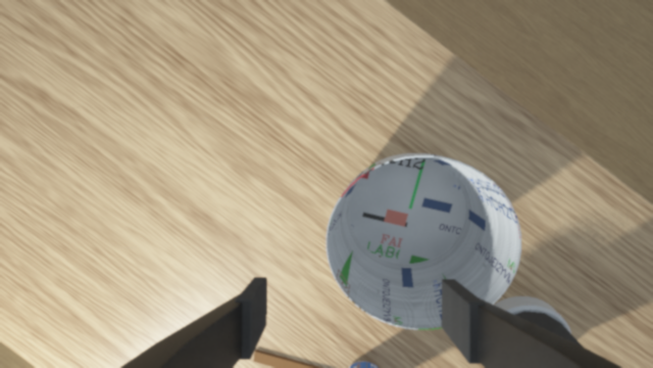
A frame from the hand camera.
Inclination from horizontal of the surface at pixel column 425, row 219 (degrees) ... 0 degrees
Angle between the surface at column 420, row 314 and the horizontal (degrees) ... 86 degrees
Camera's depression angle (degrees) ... 74 degrees
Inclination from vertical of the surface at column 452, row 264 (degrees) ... 10 degrees
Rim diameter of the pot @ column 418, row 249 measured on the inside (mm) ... 154 millimetres
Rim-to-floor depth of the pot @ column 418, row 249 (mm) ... 94 millimetres
